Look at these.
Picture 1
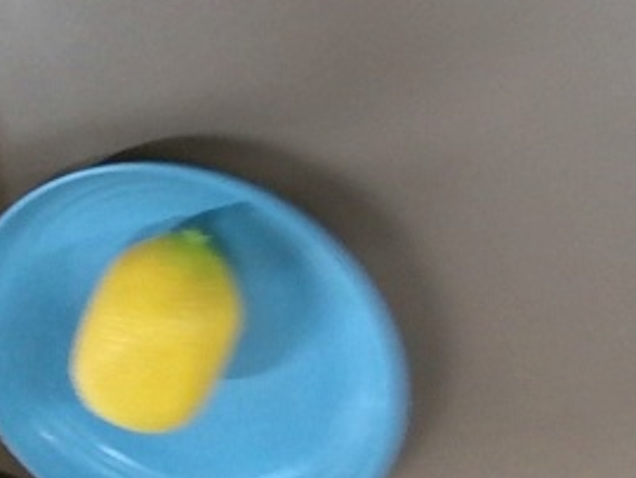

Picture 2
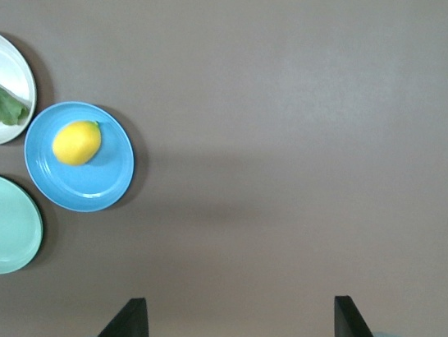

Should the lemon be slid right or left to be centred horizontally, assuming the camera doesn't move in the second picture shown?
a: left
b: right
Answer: b
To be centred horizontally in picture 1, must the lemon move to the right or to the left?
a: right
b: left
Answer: a
